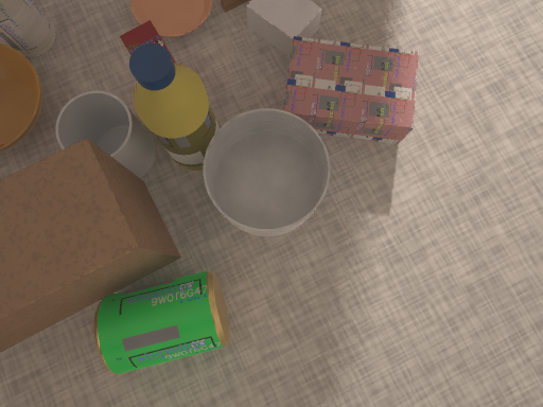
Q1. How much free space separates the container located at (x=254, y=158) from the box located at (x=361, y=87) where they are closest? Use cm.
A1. 0.5 cm

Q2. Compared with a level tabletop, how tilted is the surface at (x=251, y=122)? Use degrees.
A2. 89 deg

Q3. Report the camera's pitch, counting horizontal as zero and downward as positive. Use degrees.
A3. 79 deg

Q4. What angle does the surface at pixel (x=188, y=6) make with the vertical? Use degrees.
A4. 90 deg

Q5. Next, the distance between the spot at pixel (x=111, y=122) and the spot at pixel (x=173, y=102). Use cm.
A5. 17.2 cm

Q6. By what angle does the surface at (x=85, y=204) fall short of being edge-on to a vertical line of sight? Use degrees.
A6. 90 deg

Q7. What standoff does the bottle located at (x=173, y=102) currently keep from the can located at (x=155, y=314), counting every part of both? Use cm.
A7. 11.4 cm

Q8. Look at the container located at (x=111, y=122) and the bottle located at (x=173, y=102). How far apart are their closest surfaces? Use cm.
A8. 1.5 cm

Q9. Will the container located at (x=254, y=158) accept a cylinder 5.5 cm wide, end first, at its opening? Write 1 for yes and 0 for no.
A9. 1

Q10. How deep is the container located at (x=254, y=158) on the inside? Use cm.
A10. 6.0 cm

